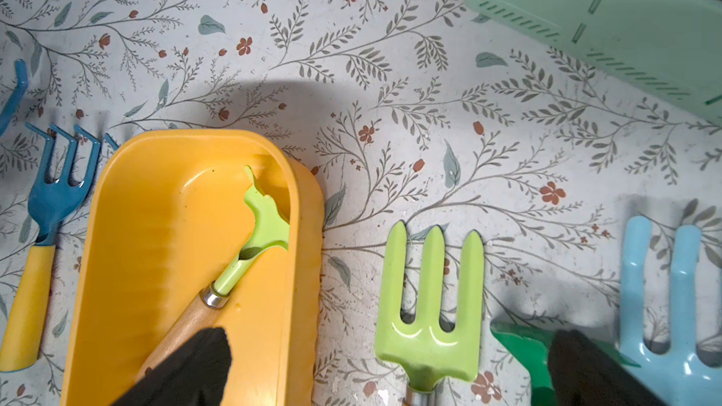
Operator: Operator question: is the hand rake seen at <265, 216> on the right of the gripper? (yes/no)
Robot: no
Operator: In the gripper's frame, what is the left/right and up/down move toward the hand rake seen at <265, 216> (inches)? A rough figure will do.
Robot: 4 left, 3 down
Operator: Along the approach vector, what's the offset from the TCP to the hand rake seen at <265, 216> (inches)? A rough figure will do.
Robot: 6
